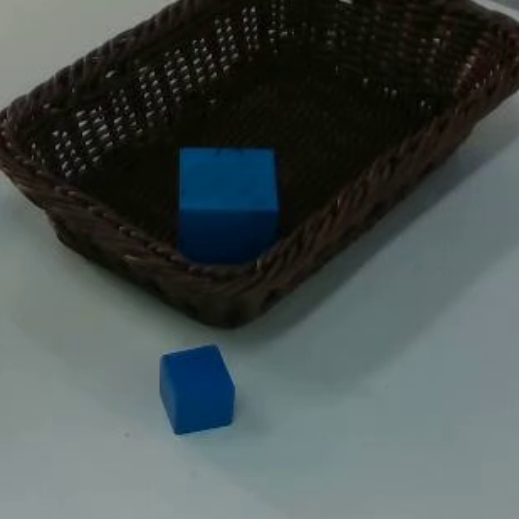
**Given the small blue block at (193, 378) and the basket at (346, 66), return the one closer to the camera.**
The small blue block

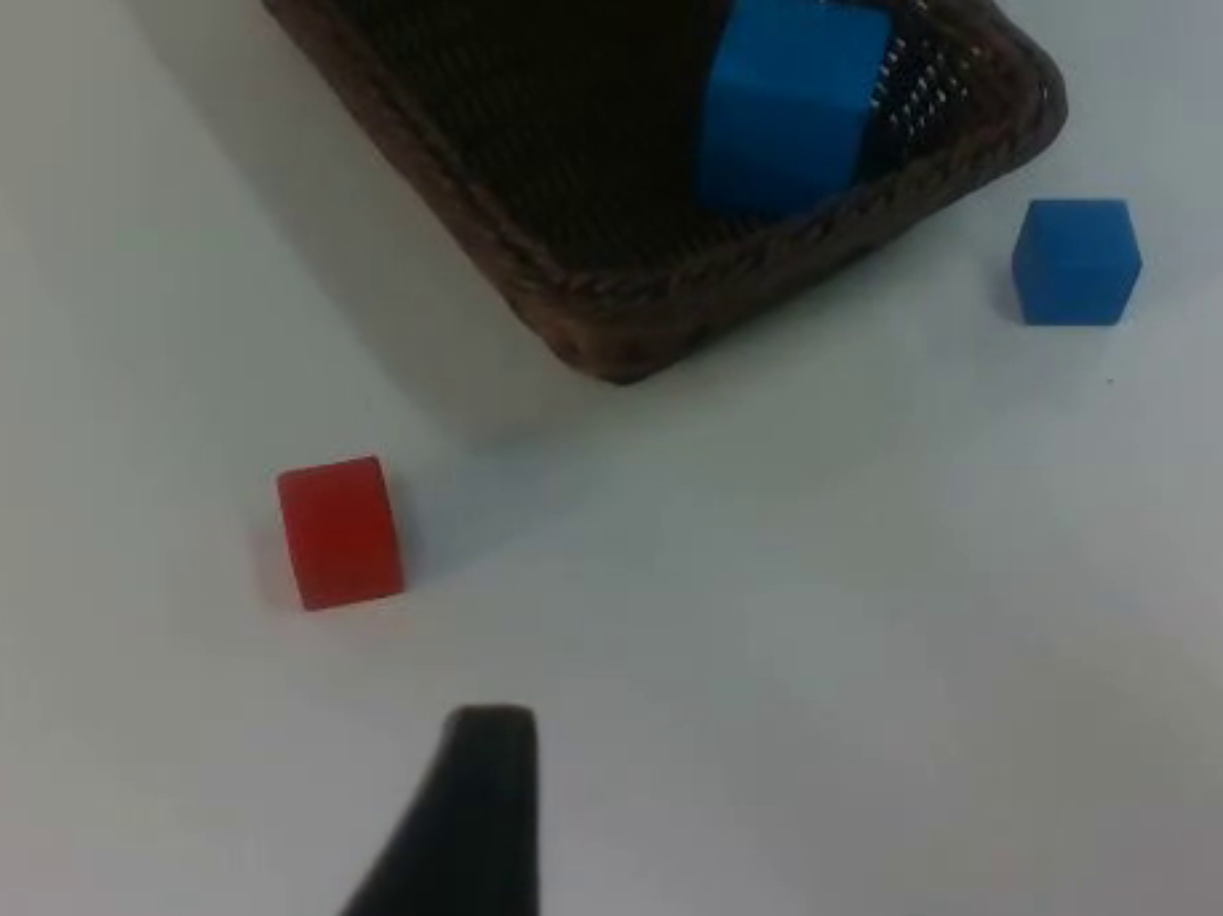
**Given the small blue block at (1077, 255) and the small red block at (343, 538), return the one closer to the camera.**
The small red block

